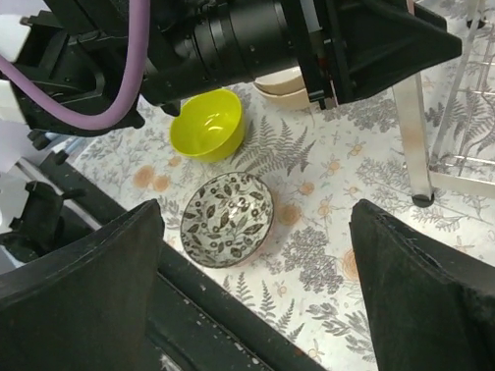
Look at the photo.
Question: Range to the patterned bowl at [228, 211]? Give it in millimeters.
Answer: 536 millimeters or so.

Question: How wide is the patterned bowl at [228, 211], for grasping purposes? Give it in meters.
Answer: 0.118 meters, roughly.

